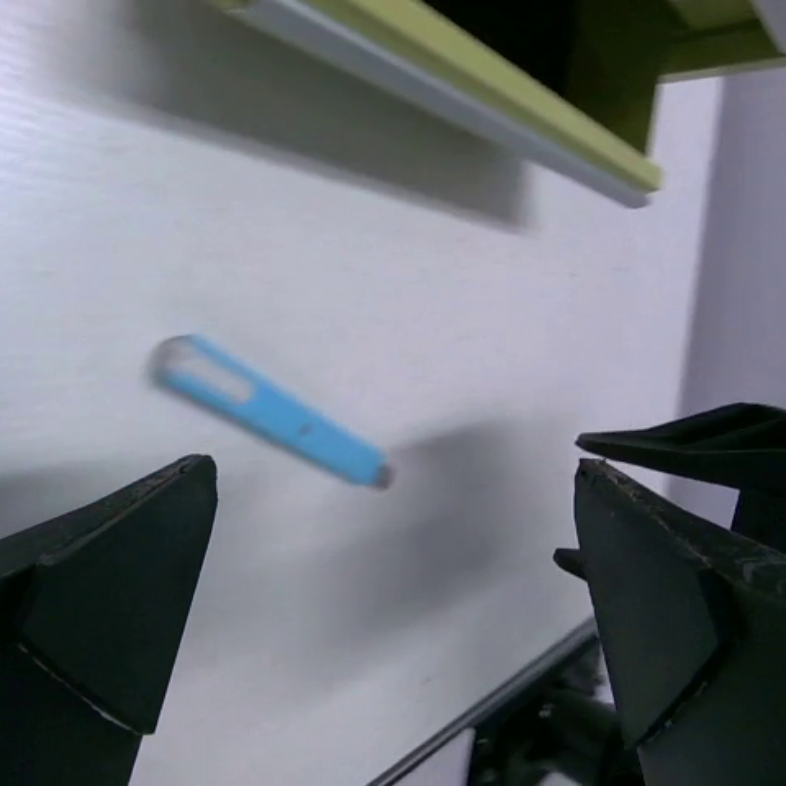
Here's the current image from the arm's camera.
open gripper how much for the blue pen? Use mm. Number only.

19

